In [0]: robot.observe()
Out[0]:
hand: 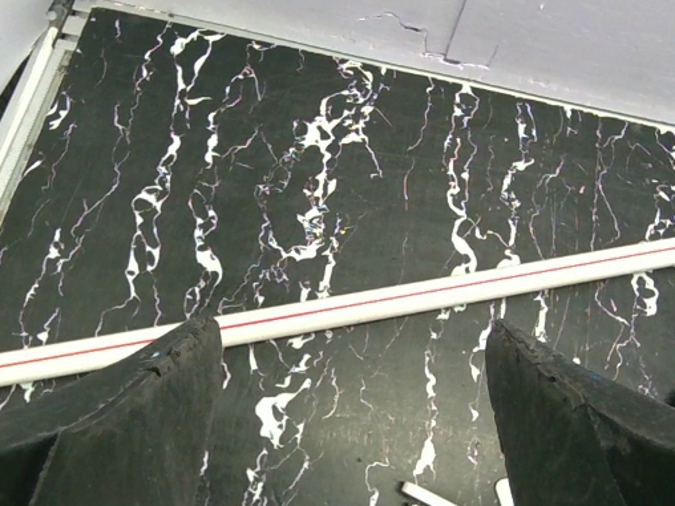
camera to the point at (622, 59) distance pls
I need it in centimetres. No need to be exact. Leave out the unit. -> 52
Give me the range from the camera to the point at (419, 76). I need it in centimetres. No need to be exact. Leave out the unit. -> 57
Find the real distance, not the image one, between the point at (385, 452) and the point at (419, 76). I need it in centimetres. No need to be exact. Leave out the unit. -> 35
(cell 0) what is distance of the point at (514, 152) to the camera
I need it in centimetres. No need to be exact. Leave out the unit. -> 54
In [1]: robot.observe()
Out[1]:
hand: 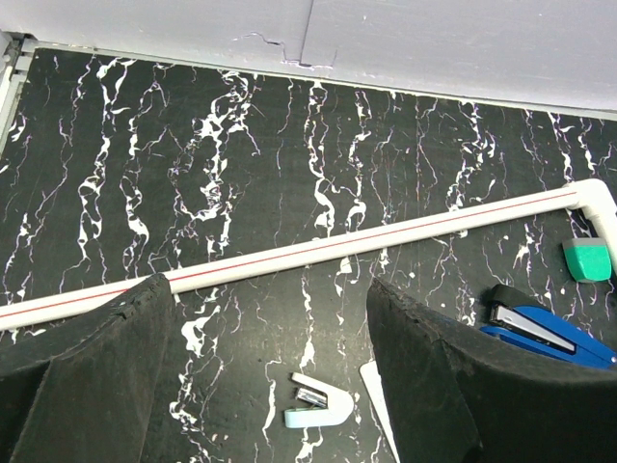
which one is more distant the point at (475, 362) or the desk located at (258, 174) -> desk located at (258, 174)
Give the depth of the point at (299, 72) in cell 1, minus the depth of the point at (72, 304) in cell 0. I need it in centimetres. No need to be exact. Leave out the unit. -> 10
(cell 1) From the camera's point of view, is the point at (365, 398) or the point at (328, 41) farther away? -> point at (328, 41)
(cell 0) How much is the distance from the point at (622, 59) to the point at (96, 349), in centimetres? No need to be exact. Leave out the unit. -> 52
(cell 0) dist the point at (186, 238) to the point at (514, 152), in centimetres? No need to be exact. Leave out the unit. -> 31
